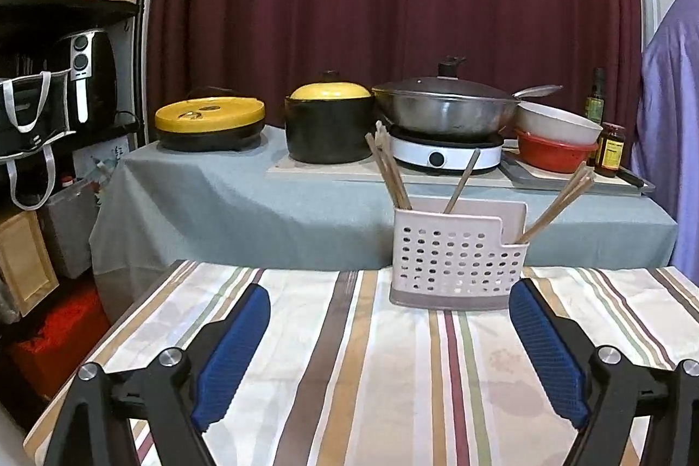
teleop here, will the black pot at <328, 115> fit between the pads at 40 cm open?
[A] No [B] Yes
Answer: B
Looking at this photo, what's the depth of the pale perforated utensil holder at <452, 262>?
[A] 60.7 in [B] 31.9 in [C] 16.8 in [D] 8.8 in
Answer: C
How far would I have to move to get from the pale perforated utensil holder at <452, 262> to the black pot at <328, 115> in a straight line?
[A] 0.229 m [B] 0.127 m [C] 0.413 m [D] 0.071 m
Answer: C
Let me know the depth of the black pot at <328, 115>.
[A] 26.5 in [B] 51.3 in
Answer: A
